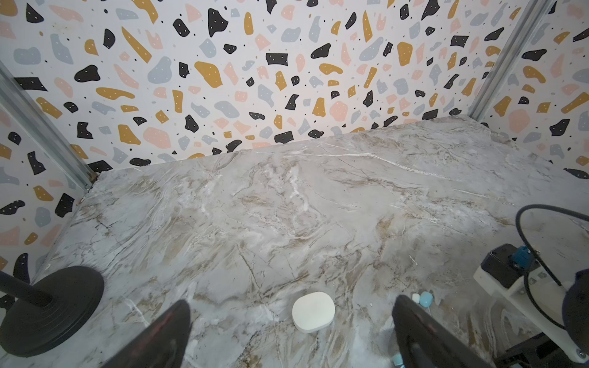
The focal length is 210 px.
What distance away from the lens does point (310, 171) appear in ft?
1.679

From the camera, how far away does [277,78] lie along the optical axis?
1.674 feet

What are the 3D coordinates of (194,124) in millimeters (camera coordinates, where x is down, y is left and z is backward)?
(-160, 252, -533)

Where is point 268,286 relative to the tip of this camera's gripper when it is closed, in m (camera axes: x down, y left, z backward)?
(0.090, 0.035, -0.230)

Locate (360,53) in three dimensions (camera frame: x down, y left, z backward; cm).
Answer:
(-32.4, -17.6, -51.7)

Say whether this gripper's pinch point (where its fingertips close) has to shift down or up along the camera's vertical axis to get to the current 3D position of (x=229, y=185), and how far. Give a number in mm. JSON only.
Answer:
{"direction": "up", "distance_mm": 62}

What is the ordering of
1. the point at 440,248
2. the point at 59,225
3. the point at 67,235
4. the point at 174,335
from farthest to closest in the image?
the point at 59,225
the point at 67,235
the point at 440,248
the point at 174,335

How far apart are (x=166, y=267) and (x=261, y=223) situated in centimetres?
17.5

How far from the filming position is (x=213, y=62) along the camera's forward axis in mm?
456

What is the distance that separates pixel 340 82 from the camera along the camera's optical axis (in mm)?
555

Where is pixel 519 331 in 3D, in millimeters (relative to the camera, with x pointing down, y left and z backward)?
(177, -310, -276)

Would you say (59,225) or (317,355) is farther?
(59,225)

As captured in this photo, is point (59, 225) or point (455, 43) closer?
point (59, 225)

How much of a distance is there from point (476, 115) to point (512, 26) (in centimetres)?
23.5

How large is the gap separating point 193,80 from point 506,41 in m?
0.859

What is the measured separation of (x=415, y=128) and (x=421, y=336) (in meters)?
0.699

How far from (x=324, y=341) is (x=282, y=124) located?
49.0 cm

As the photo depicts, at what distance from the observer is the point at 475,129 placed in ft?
2.064

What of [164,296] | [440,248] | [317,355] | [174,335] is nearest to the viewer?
[174,335]

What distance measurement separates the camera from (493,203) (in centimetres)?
43.0

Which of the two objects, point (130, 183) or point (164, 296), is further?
point (130, 183)

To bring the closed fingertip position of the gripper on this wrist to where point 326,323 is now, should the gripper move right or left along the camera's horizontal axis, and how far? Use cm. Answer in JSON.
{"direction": "right", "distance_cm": 4.7}

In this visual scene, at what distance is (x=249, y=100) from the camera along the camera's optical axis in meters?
0.528

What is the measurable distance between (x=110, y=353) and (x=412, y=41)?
0.826 metres

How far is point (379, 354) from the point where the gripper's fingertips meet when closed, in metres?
0.250

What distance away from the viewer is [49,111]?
436mm

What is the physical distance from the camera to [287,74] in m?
0.509
